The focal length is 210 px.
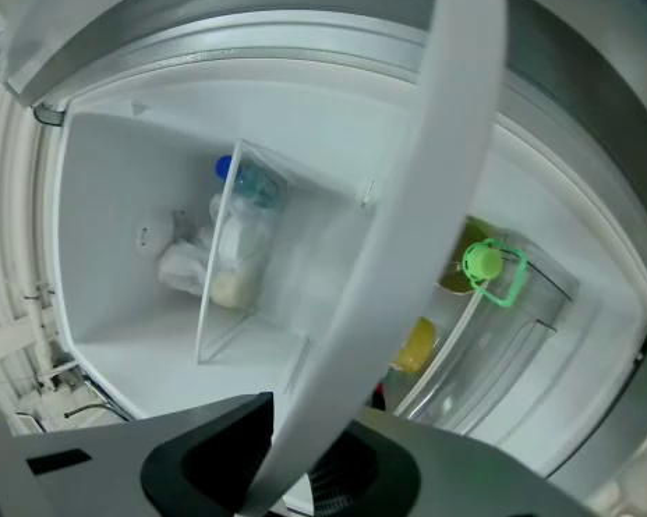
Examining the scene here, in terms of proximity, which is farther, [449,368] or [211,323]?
[211,323]

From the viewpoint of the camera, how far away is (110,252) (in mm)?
281

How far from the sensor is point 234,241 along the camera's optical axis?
0.37 m

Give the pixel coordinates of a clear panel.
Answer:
[237, 238]

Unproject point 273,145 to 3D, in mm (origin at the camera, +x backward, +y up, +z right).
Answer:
(-275, 159, -64)

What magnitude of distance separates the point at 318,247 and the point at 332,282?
0.10 metres

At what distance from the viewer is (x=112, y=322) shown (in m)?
0.30

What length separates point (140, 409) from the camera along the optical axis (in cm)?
19.8

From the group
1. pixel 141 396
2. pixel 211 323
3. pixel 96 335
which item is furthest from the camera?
pixel 211 323

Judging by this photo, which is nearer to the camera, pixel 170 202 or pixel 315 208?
pixel 170 202

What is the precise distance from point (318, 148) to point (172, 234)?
389mm

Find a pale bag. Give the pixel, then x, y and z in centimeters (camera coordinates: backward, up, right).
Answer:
[184, 261], at (-40.0, 0.0, -30.1)

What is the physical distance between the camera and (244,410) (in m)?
0.07

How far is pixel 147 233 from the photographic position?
352 mm

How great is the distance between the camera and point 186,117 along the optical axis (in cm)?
21.0

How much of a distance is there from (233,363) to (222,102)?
1.459 ft

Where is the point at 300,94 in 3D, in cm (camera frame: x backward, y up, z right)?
(-14.2, 12.6, -1.3)

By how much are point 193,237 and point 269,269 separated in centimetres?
22.6

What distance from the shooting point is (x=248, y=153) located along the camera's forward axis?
1.025 feet
